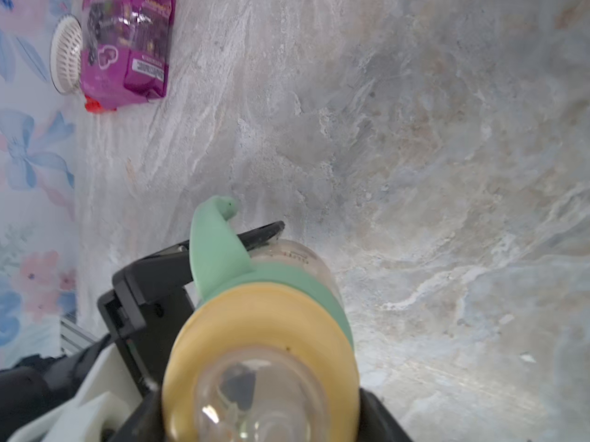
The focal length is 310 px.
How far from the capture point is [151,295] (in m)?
0.149

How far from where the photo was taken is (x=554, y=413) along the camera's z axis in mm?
253

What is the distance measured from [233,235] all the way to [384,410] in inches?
2.81

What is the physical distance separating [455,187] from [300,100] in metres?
0.176

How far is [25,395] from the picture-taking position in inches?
5.97

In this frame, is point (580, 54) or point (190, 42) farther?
point (190, 42)

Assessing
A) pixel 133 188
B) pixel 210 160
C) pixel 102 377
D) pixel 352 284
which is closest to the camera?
pixel 102 377

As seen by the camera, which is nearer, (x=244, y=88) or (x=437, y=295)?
(x=437, y=295)

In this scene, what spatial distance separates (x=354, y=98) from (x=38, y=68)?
0.662 m

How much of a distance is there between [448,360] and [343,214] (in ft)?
0.512

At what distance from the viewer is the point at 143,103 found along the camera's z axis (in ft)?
1.578

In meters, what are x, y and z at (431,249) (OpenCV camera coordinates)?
(0.119, 0.024, 0.289)

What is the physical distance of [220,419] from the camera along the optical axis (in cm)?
7.6

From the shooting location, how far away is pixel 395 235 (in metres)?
0.304

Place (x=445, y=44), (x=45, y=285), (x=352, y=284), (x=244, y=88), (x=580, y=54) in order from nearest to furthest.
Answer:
1. (x=580, y=54)
2. (x=445, y=44)
3. (x=352, y=284)
4. (x=244, y=88)
5. (x=45, y=285)

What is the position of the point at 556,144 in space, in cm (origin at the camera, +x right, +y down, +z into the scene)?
(18.8, -5.1, 24.7)

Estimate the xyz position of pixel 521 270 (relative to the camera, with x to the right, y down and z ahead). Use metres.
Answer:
(0.175, 0.036, 0.259)

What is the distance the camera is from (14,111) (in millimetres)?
561

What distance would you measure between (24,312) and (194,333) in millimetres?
747

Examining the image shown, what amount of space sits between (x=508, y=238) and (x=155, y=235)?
45.1 centimetres

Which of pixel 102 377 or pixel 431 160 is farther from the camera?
pixel 431 160

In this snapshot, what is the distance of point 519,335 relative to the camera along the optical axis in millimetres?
262

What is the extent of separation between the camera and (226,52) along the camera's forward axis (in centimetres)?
39.2
